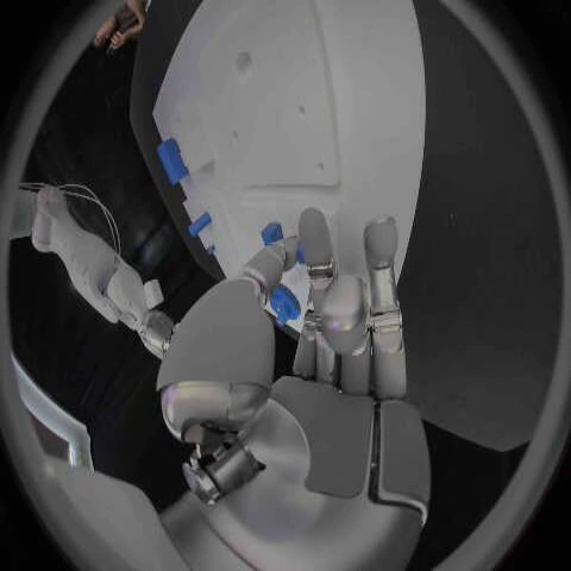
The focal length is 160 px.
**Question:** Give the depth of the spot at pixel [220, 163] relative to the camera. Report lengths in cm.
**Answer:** 15.3 cm

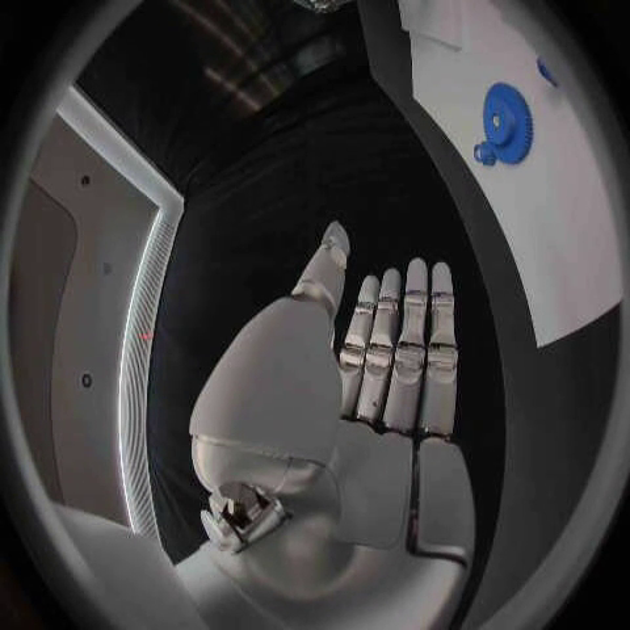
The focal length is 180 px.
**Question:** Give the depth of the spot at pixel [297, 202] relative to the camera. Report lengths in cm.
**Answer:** 85.6 cm

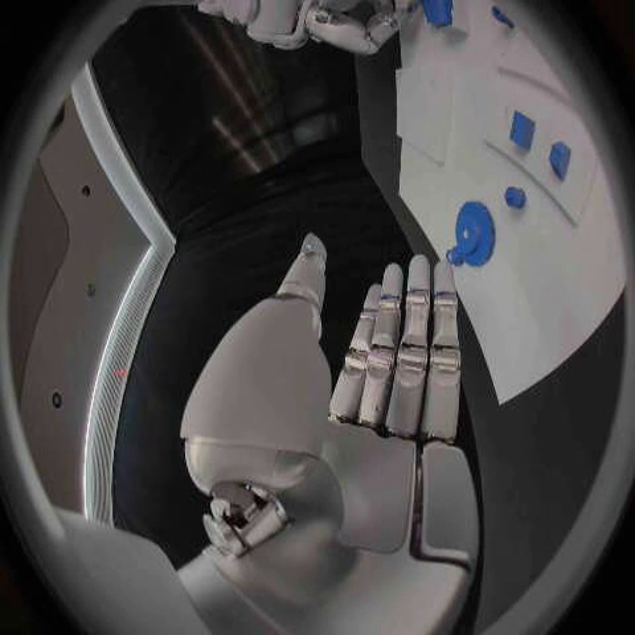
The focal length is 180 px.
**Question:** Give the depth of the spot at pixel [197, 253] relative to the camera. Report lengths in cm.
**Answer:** 128.2 cm

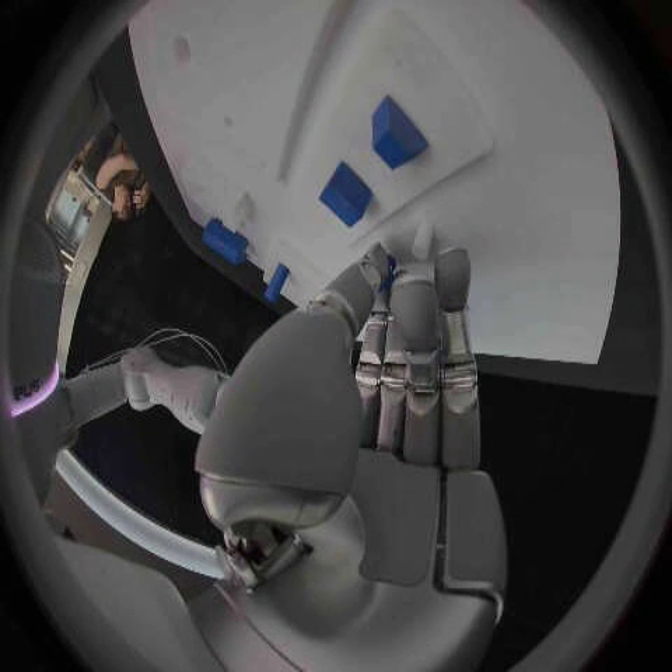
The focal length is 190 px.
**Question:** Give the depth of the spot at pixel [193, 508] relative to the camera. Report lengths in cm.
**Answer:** 92.8 cm

